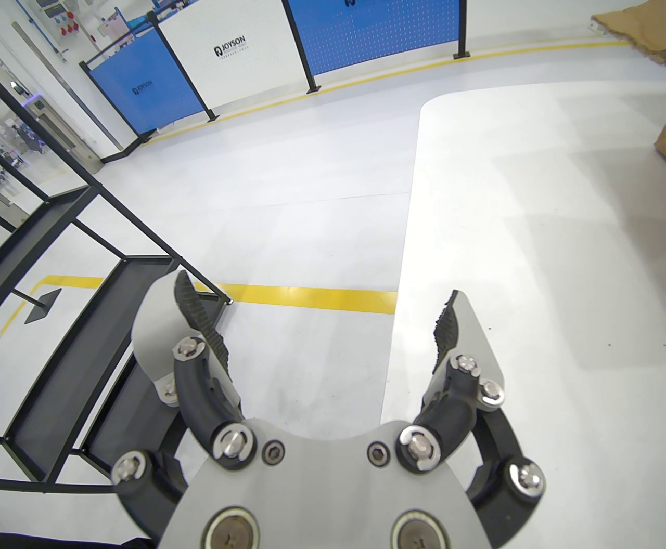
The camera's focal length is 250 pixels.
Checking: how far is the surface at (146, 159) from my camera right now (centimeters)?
About 279.7 cm.

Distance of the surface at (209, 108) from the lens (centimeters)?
Depth: 284.6 cm.

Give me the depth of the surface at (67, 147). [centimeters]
Its depth is about 305.9 cm.

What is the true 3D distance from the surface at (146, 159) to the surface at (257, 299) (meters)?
Approximately 2.835 m.

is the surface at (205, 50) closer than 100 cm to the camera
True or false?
False.

